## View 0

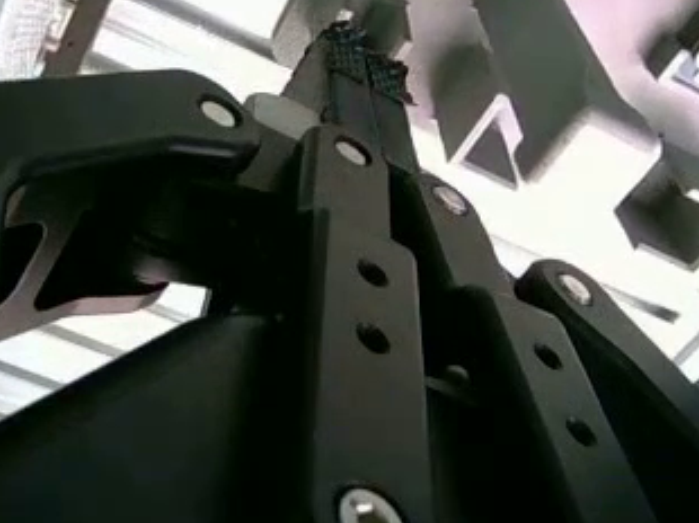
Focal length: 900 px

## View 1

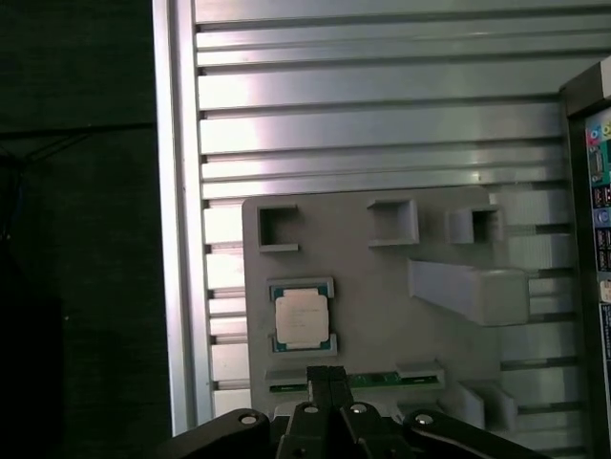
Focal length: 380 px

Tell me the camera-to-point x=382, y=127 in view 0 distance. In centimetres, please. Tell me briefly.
Point x=382, y=127 in view 0 sits about 14.1 centimetres away.
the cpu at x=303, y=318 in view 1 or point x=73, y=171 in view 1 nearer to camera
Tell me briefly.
Should be the cpu at x=303, y=318 in view 1.
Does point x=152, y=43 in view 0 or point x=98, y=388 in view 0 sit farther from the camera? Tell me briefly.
It would be point x=152, y=43 in view 0.
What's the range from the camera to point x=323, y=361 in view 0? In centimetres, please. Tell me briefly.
Roughly 7.9 centimetres from the viewpoint.
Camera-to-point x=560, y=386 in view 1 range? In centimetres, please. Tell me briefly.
Looks like 33.3 centimetres.
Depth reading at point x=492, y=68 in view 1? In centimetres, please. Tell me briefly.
Somewhere near 34.2 centimetres.
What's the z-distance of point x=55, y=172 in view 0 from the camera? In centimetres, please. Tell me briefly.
About 9.0 centimetres.
